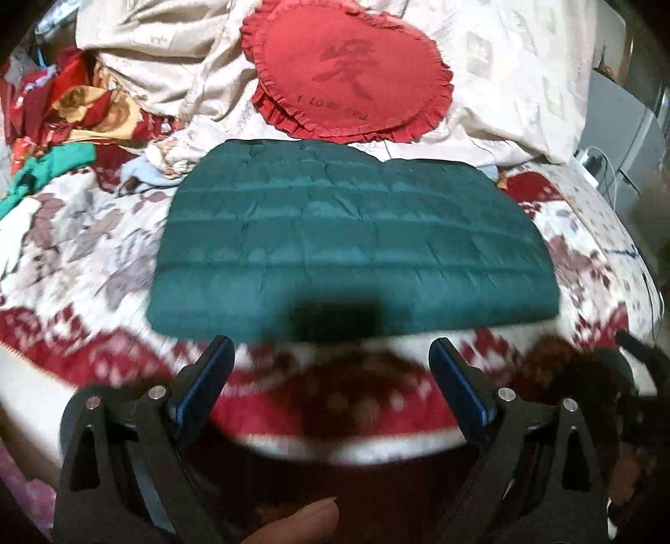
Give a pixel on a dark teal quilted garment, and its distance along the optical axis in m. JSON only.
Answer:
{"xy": [351, 239], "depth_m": 0.204}

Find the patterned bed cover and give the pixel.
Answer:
(75,251)

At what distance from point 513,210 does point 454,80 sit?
1.390ft

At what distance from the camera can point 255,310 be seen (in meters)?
0.19

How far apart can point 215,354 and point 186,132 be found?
0.47 m

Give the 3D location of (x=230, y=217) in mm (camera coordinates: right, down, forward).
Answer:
(-91, -52, 217)

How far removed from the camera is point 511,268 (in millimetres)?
219

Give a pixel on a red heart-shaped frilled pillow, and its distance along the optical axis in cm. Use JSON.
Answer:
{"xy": [351, 72], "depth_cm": 36.5}

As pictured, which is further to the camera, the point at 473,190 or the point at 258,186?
the point at 473,190

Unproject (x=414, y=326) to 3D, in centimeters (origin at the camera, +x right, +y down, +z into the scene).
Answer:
(6.8, 4.2, 20.2)

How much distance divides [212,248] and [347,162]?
0.546 feet

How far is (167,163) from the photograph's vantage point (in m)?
0.36

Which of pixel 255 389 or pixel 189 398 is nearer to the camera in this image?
pixel 189 398

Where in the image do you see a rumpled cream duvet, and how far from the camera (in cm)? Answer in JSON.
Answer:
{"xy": [503, 83], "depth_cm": 42.7}

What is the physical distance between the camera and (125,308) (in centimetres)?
22.5

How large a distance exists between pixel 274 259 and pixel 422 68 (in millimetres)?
499

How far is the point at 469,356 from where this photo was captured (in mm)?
250

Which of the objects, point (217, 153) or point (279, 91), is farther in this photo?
point (279, 91)

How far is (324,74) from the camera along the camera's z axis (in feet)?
1.19

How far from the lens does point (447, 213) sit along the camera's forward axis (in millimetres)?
234

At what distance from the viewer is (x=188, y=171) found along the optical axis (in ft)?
1.22
